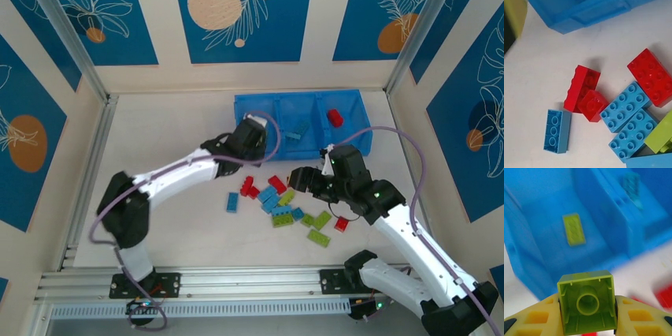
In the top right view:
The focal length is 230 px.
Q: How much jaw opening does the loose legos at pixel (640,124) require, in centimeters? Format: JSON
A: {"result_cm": 3.2}
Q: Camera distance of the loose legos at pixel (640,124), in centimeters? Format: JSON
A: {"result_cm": 26.9}
